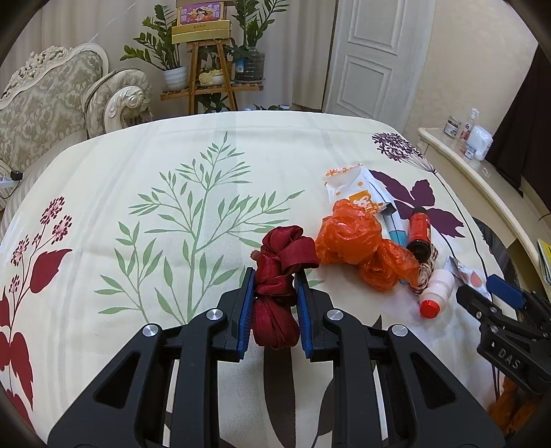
Of the pair the dark red ribbon @ <282, 262> and the surface at <253, 66>, the one farther out is the surface at <253, 66>.
Of the surface at <301, 306> and the bed @ <155, 155>, the one sitting further away is the bed @ <155, 155>.
The camera sees the surface at <370, 330> at a depth of 7 cm.
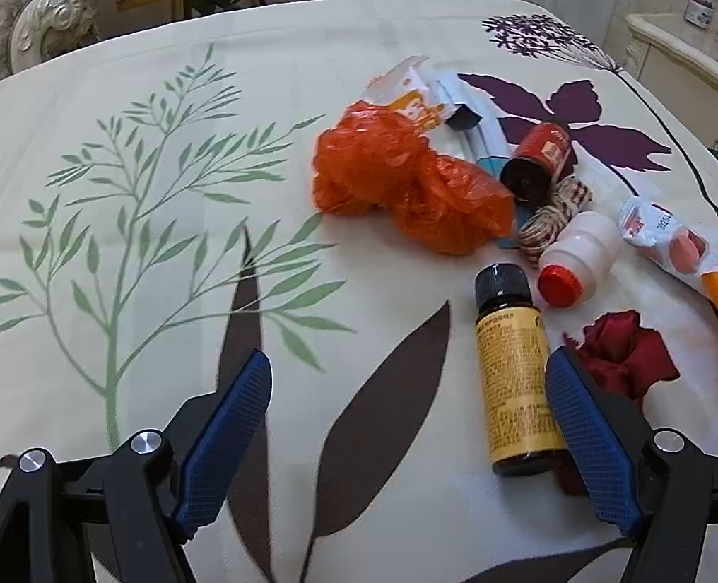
Of the pair the yellow-labelled brown bottle @ <515, 387> and the red-orange bag @ <402, 182>, the one farther out is the red-orange bag.
Of the red-labelled dark bottle @ <540, 161> and the dark red cloth @ <621, 352>, the one sitting further away is the red-labelled dark bottle.
The camera sees the floral tablecloth @ <140, 295> at a depth of 16 cm.
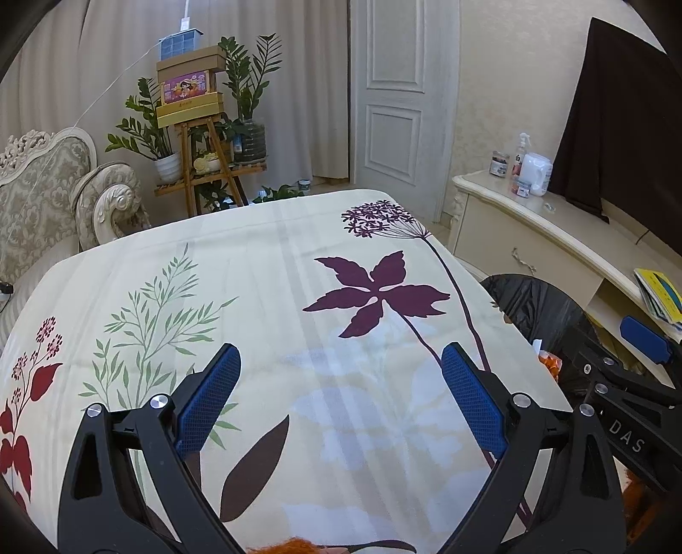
Of the pair the floral tablecloth @ <299, 264> and the white door @ <401, 94>, the one farther out is the white door.
Of the surface at <463, 225> and the bin @ <537, 303>, the one sitting further away is the surface at <463, 225>.
The camera sees the surface at <235, 412> at a depth of 16 cm.
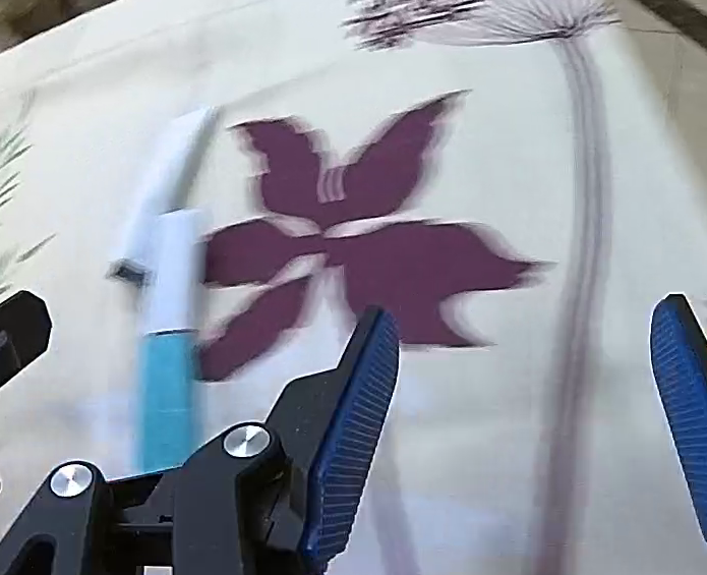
Of the pair the surface at <297, 61> and the surface at <391, 502>, the one farther out is the surface at <297, 61>.
Of the surface at <606, 206> and the surface at <666, 69>, the one sitting further away is the surface at <666, 69>.
The camera sees the surface at <230, 423> at a depth of 18 cm.
